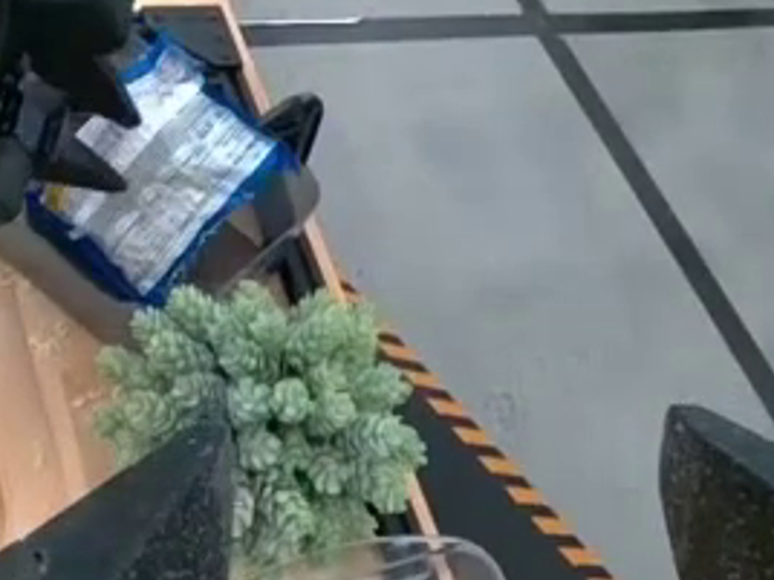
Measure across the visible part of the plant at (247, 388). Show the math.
Actual size ≈ 12.9 cm
Opposite edges: (220, 297), (298, 556)
Size in the image = √((298 − 220)² + (556 − 297)²) = 270 px
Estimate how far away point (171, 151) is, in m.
0.540
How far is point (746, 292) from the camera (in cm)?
199.7
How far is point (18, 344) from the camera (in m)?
0.532
